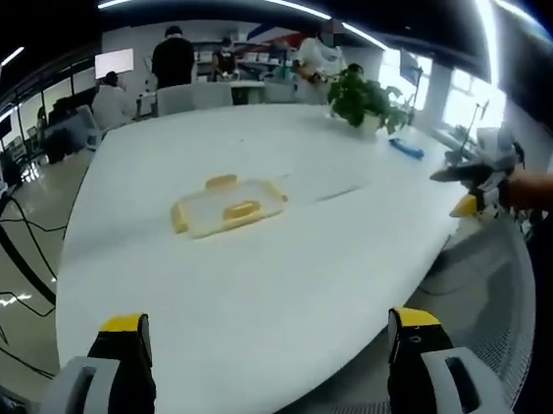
Of the spot at <219, 310> and the spot at <96, 211>, is the latter farther from the camera?
=> yes
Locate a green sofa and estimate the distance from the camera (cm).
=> not visible
What's the length of the vector from the white worktop seen at <274, 276> to the spot at <289, 156> (cm)?
=> 38.1
